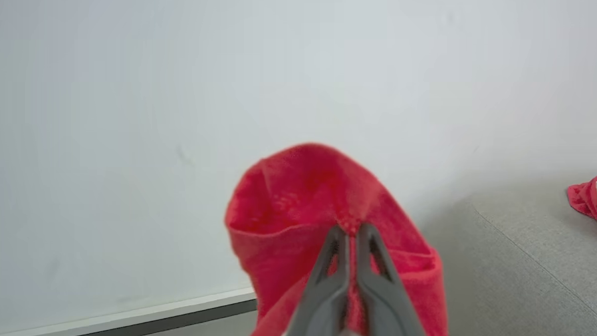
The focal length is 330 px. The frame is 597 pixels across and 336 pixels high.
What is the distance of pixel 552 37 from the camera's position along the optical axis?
601 mm

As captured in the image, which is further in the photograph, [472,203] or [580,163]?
[580,163]

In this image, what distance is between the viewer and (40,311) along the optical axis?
557 millimetres

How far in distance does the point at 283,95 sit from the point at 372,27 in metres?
0.169

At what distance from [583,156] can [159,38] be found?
3.476ft

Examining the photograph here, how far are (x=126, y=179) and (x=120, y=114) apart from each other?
0.098m

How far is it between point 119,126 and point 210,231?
0.714ft

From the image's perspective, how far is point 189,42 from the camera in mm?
448

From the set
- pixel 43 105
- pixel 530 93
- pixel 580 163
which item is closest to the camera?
pixel 43 105

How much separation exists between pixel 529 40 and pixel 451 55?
0.182 meters

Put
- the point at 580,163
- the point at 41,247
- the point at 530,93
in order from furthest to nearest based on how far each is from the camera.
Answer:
the point at 580,163 → the point at 530,93 → the point at 41,247

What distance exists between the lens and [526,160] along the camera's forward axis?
0.757 meters

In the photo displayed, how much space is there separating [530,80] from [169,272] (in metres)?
0.813

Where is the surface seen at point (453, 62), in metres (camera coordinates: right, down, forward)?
(0.277, -0.189, 0.570)

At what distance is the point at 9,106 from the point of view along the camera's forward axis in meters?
0.424

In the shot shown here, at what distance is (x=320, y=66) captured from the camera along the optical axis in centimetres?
50.9

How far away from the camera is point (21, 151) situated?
0.448 meters

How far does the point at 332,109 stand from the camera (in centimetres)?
54.5

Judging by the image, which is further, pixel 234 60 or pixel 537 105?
pixel 537 105

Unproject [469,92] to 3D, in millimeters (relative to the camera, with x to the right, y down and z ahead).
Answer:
(329, -149, 608)

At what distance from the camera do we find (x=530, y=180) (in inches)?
31.57

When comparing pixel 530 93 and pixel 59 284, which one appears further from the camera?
pixel 530 93

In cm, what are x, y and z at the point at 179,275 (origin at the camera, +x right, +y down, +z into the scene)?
(-21.9, 20.0, 60.9)
